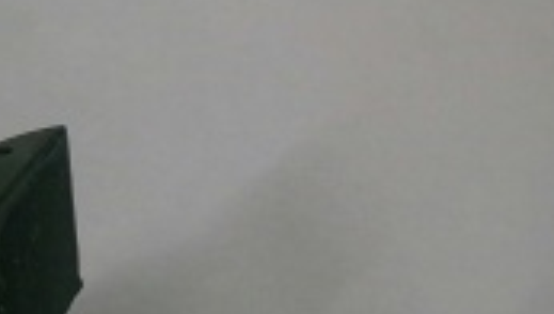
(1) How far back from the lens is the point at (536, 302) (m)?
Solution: 0.16 meters
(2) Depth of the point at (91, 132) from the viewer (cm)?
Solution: 14 centimeters
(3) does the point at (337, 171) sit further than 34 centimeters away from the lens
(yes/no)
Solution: no
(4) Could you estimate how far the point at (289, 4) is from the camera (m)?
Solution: 0.18 meters
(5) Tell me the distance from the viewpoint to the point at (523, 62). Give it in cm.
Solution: 20 centimeters
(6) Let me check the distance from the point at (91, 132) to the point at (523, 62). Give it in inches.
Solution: 5 inches
